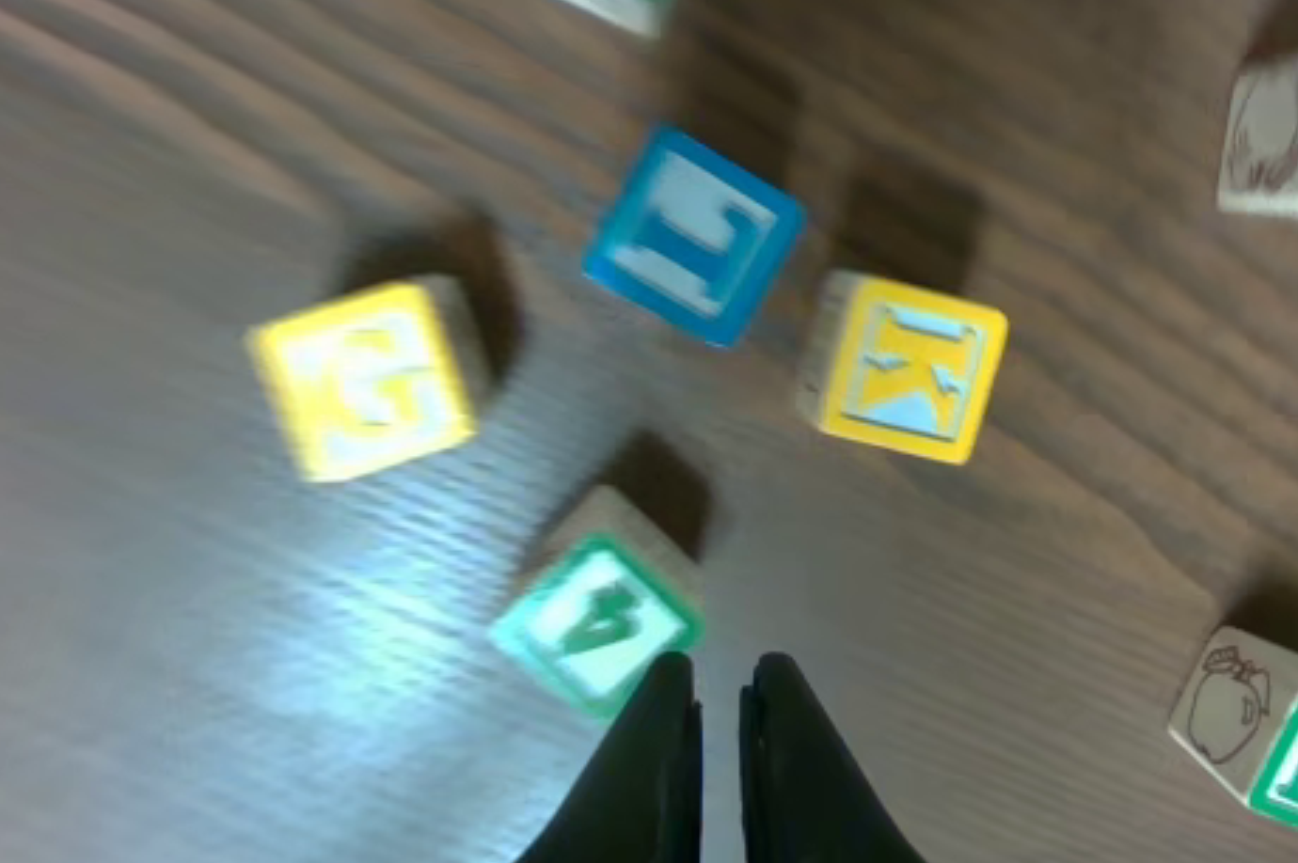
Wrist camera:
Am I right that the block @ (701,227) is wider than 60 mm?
No.
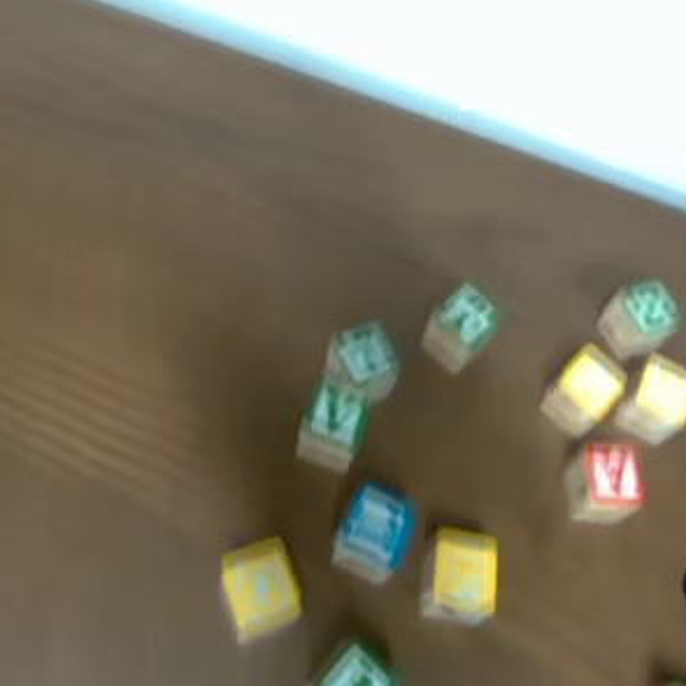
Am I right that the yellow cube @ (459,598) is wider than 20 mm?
Yes.
